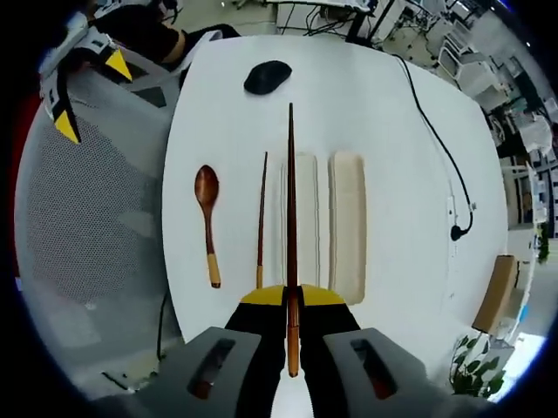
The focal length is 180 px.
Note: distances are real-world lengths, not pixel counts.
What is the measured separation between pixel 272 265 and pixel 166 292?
22.1cm

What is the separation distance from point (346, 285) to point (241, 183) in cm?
22.2

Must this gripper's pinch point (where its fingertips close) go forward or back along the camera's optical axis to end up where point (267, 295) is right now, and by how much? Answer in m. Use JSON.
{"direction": "back", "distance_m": 0.037}

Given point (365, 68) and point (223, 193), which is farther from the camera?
point (365, 68)

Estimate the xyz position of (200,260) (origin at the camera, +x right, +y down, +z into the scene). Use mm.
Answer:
(-136, 90, 250)

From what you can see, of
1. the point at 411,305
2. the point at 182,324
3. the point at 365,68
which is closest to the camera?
the point at 182,324

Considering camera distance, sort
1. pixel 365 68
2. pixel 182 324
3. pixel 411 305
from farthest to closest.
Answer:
1. pixel 365 68
2. pixel 411 305
3. pixel 182 324

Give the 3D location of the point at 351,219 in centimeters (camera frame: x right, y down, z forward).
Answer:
(9.4, 2.5, 26.7)

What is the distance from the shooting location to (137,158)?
0.23 meters

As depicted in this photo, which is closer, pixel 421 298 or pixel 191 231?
pixel 191 231

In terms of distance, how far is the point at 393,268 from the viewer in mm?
278

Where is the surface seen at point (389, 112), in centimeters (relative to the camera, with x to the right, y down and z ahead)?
(21.7, -19.5, 32.3)

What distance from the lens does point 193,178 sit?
0.872ft

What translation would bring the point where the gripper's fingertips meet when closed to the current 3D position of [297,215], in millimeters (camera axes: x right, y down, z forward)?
(1, -36, 145)

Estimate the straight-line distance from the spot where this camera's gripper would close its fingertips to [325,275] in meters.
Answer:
0.15

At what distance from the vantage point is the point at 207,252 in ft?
0.81

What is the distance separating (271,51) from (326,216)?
1.260 ft

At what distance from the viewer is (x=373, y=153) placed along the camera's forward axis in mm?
303

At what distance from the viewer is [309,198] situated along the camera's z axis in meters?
0.28

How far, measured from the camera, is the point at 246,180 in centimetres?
27.4

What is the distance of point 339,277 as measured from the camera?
0.827ft

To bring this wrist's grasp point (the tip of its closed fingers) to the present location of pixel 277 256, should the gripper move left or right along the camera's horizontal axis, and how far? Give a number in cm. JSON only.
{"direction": "left", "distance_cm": 2.9}

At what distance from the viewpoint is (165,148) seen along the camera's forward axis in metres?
0.28

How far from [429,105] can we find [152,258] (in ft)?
2.44

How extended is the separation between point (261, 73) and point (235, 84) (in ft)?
0.20

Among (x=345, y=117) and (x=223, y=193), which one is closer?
(x=223, y=193)

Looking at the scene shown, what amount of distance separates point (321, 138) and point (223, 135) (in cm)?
16.5
